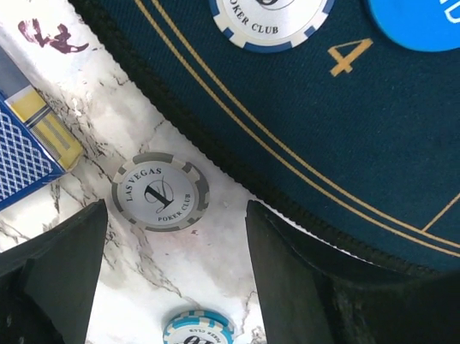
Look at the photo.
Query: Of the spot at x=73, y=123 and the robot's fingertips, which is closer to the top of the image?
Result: The spot at x=73, y=123.
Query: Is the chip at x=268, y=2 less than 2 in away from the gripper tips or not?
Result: No.
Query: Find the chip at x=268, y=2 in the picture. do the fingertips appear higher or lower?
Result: Lower.
